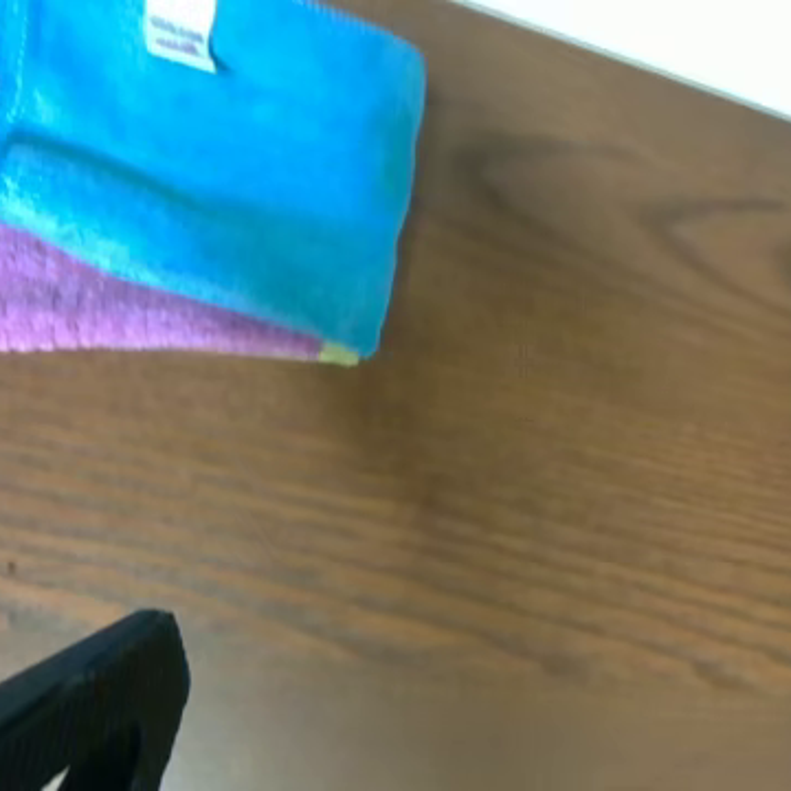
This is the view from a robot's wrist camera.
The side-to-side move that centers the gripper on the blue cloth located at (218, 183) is 10 centimeters left.
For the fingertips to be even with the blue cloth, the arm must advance 19 centimeters.
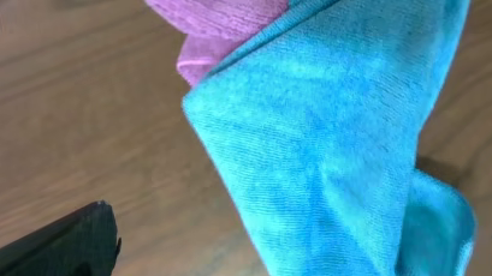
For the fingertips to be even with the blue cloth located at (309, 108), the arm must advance 14 centimeters.
